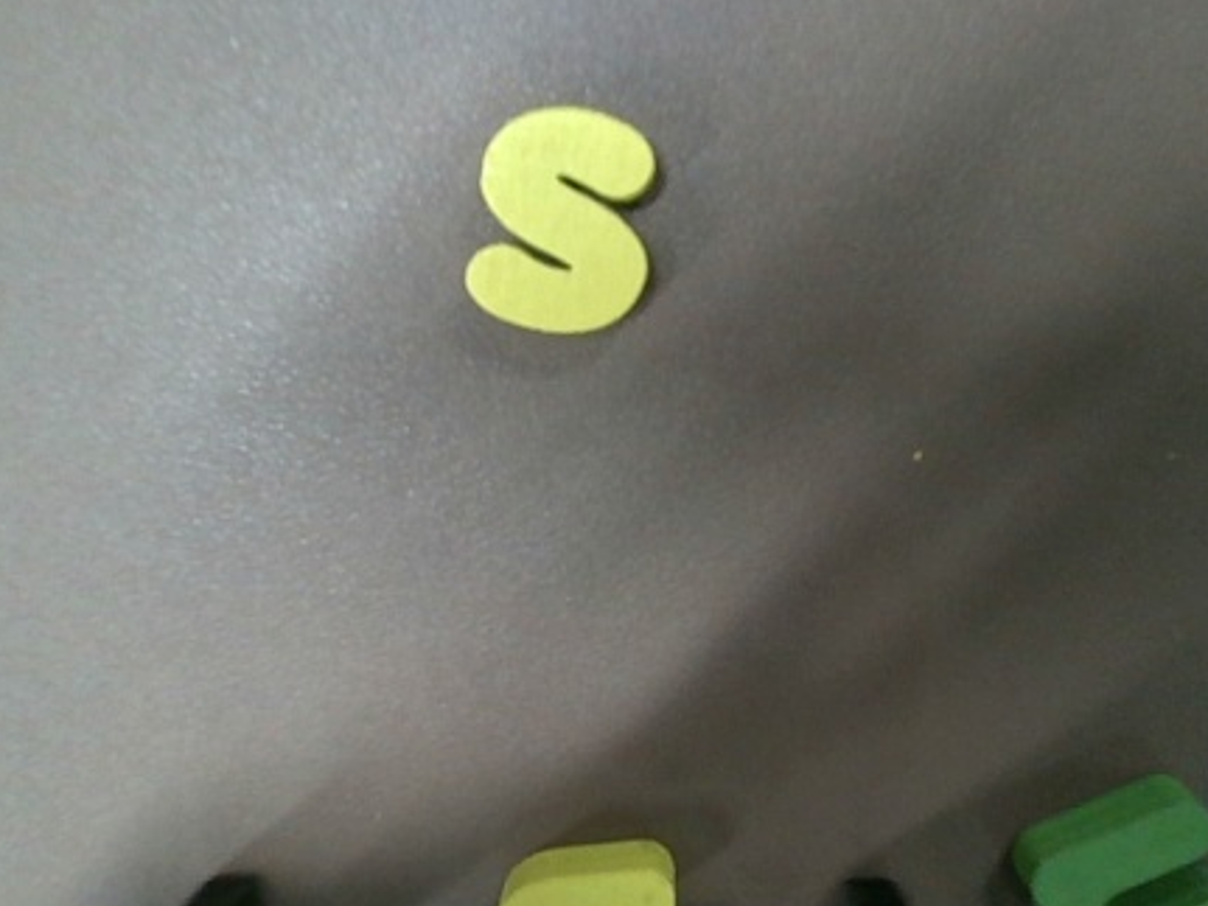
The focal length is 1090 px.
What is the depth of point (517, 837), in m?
0.141
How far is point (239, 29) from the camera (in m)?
0.122
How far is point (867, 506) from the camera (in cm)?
13.2
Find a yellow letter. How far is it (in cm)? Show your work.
Position in the image: (559, 161)
Endpoints: (547, 332), (582, 107)
Size in pixels = √((582 − 547)² + (332 − 107)²) = 228 px
Physical size ≈ 2.4 cm
Distance from the camera = focal length × physical size / size in pixels = 1090 × 2.4 / 228 = 11.5 cm
